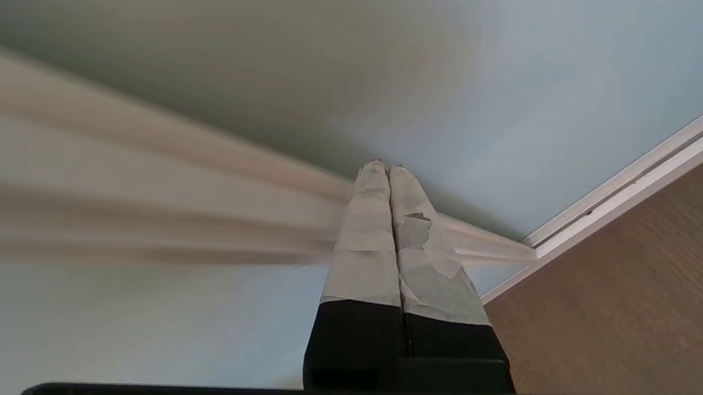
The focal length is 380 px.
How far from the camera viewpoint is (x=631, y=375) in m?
0.681

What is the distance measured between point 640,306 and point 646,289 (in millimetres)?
32

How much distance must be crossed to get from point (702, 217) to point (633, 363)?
29.1 centimetres

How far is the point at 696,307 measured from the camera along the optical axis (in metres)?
0.664

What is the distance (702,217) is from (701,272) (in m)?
0.099

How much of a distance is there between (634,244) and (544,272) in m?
0.167

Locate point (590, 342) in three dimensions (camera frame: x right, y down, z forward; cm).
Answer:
(45.0, 27.3, 71.5)

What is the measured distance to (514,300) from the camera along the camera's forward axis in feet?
2.562

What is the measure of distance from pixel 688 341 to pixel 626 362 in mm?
104

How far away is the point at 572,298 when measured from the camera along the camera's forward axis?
73.9 cm

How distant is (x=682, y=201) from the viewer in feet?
2.289

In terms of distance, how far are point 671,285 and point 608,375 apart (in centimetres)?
19.9

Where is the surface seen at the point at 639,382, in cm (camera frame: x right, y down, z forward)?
(51.3, 33.0, 67.5)

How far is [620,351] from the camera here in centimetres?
69.5

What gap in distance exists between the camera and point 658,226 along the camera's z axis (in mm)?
704

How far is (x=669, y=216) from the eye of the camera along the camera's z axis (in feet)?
2.301

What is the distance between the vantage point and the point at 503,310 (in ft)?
2.582

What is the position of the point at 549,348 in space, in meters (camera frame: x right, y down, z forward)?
(0.387, 0.294, 0.740)
